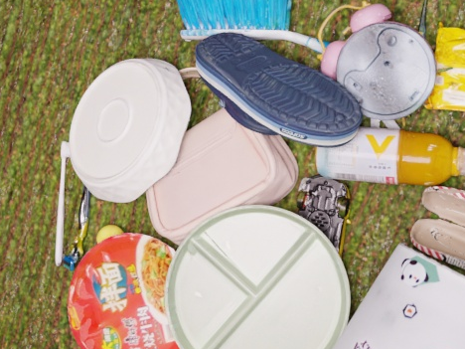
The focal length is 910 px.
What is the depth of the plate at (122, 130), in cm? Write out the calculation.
Opposite edges: (129, 59), (129, 202)
Physical size parallel to the image plane ≈ 19.3 cm
Size in the image = 202 - 59 = 143 px
Depth = focal length × physical size / size in the image = 910 × 19.3 / 143 = 122.8 cm
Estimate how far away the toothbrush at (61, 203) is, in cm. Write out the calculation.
Opposite edges: (65, 141), (58, 266)
Physical size parallel to the image plane ≈ 18.0 cm
Size in the image = √((65 - 58)² + (266 - 141)²) = 125 px
Depth = focal length × physical size / size in the image = 910 × 18.0 / 125 = 131.0 cm
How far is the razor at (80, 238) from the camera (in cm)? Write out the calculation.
Opposite edges: (90, 193), (68, 269)
Physical size parallel to the image plane ≈ 11.4 cm
Size in the image = √((90 - 68)² + (269 - 193)²) = 79 px
Depth = focal length × physical size / size in the image = 910 × 11.4 / 79 = 131.3 cm
